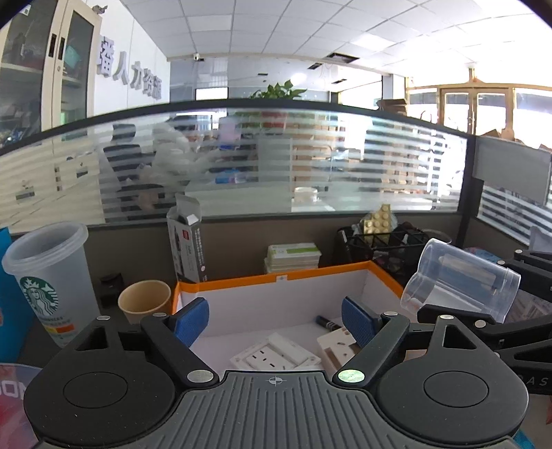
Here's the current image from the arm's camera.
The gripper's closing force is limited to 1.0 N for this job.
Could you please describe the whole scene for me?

A black gripper is working at an office desk, with an open box in front of it that holds a few small white items. Cups, a small upright carton and a black basket stand around the box. Behind them are a striped glass partition, a green plant and a glass-fronted cabinet.

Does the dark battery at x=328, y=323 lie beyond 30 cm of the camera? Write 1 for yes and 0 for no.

1

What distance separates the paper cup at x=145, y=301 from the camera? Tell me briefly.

Roughly 33.3 cm from the viewpoint.

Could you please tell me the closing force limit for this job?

1.0 N

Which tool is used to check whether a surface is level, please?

A spirit level.

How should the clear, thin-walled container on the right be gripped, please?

Gently, without squeezing it.

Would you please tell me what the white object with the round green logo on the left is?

It is a Starbucks cup.

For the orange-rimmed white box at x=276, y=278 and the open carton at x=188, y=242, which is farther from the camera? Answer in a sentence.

The open carton lies farther out.

